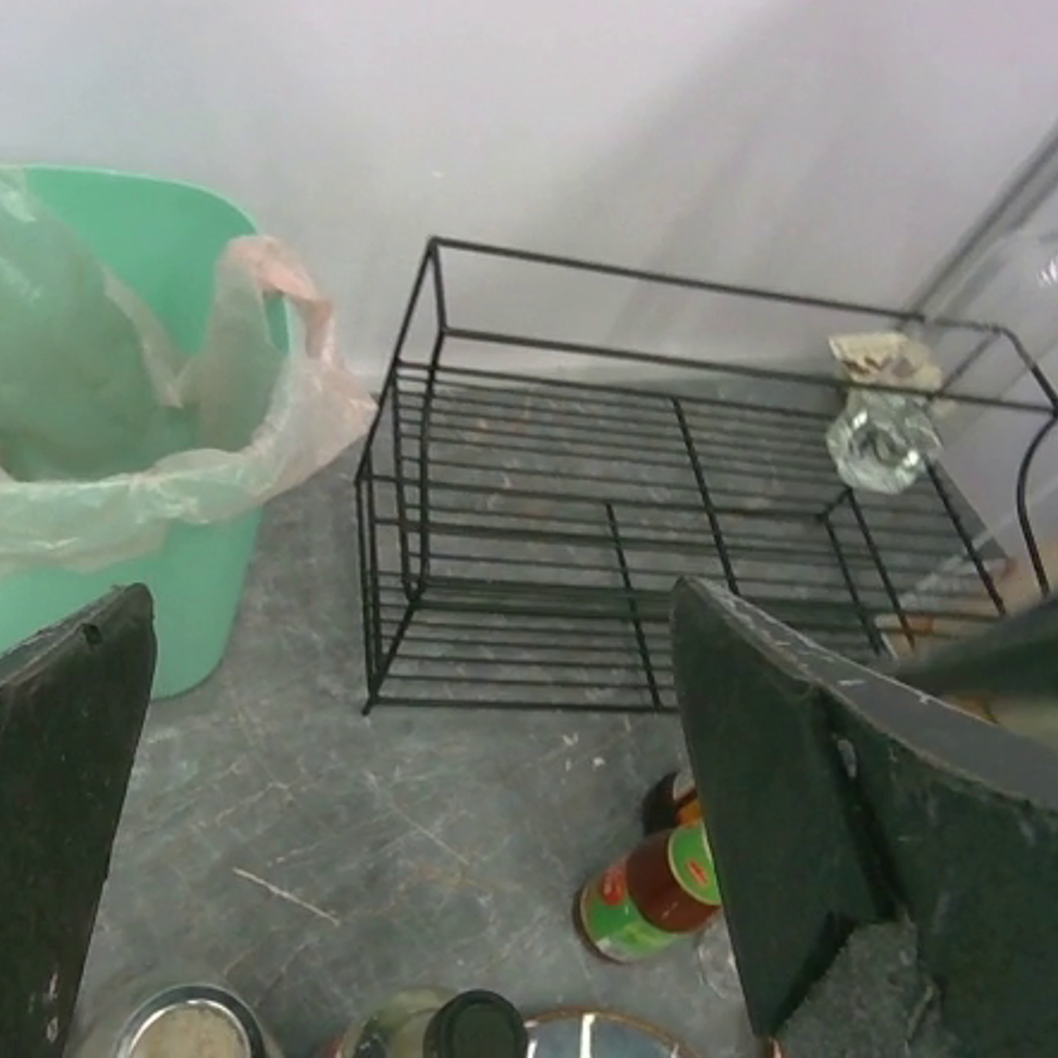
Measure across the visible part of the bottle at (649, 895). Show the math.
Physical size: about 4.9 cm
Edges: (628, 856), (674, 939)
Size in the image = sqrt((674 - 628)^2 + (939 - 856)^2) = 95 px
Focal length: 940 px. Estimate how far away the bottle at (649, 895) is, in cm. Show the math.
Distance = focal length * physical size / size in the image = 940 * 4.9 / 95 = 48.5 cm
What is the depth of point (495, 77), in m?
0.644
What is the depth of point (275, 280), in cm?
47.4
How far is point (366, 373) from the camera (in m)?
0.838
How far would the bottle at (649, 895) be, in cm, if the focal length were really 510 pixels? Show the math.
Distance = focal length * physical size / size in the image = 510 * 4.9 / 95 = 26.3 cm
